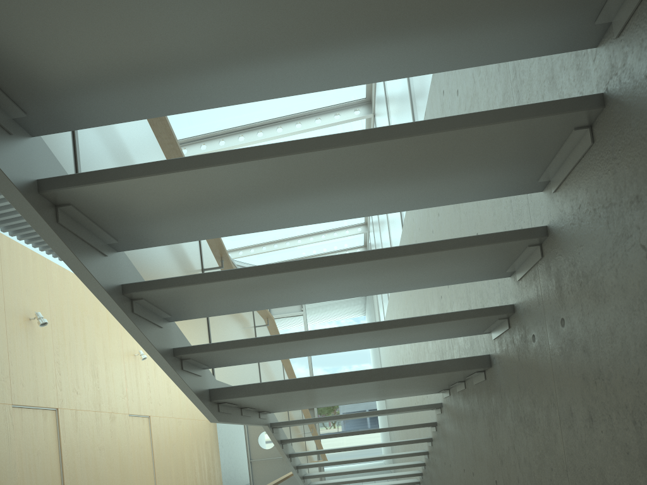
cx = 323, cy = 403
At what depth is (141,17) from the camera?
112cm

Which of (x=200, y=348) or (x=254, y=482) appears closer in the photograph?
(x=200, y=348)

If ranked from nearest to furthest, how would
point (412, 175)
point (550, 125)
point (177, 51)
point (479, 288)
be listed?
point (177, 51) → point (550, 125) → point (412, 175) → point (479, 288)

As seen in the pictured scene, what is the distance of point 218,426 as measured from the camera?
49.0 ft

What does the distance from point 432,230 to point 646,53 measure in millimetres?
2982

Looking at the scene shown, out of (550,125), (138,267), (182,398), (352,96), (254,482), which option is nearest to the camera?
(550,125)

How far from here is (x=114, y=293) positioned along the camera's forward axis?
6.16 feet

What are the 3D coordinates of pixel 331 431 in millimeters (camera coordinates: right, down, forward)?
(216, 764, 14682)

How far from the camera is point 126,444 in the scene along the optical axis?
29.8ft

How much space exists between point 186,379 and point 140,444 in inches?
304

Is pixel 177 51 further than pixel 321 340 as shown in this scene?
No

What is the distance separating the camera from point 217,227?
183cm

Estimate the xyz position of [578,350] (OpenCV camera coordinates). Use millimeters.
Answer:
(811, -168, 1708)

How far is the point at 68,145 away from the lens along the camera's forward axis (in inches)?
67.5

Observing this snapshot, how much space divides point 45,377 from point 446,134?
6798mm

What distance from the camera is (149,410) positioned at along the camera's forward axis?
10254 mm

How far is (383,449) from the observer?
14.6 m

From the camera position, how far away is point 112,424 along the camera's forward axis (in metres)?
8.66

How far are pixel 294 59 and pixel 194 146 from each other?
7871 mm

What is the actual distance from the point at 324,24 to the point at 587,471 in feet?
4.84

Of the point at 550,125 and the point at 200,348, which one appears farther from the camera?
the point at 200,348

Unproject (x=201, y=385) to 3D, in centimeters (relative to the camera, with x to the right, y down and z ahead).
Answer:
(-63, -9, 280)

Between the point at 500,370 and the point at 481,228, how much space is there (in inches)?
28.3
